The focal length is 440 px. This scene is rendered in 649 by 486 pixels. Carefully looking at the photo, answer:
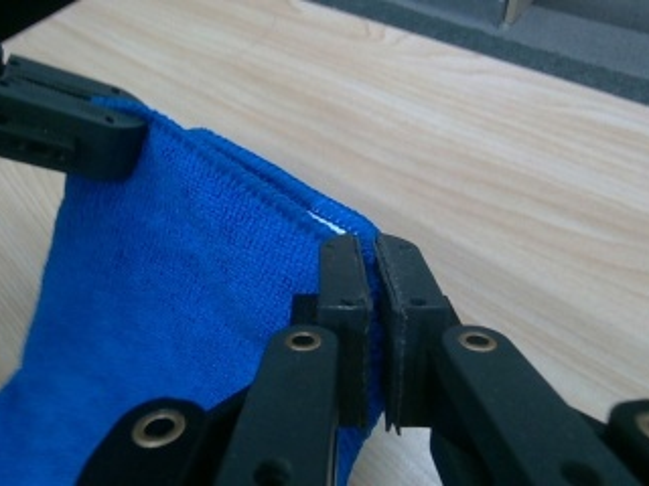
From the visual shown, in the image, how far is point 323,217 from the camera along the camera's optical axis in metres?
0.116

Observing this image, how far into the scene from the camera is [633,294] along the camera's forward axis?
19.8 centimetres

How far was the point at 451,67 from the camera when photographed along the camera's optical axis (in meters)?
0.304

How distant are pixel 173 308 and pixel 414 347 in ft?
0.357

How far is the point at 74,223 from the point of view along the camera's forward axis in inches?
6.43

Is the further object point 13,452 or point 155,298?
point 13,452

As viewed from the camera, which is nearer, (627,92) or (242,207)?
(242,207)

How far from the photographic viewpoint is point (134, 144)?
0.140 m

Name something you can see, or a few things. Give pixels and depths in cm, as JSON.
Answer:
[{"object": "towel", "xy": [173, 284], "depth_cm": 15.4}]

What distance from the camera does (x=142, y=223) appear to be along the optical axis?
151mm

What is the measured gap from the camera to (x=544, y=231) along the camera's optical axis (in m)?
0.222

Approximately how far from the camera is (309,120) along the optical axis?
291 mm

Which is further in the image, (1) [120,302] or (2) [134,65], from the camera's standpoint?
(2) [134,65]

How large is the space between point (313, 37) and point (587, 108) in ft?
0.666

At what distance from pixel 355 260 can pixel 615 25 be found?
1.547 metres

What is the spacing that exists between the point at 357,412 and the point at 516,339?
0.141m

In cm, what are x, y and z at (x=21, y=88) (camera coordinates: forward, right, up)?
(12.2, -8.4, 4.3)

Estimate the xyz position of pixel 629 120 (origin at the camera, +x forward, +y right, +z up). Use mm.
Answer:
(257, 181, 73)
